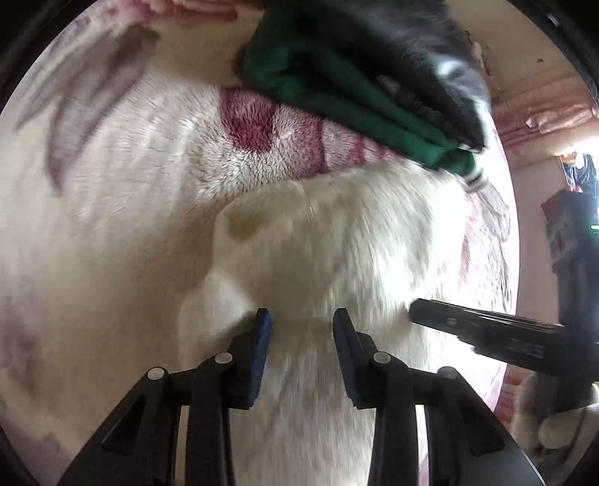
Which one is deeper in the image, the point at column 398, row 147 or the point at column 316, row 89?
the point at column 398, row 147
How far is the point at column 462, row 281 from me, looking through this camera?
252 millimetres
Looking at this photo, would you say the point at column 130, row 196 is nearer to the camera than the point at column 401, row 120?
yep
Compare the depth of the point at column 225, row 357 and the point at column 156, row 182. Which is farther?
the point at column 156, row 182
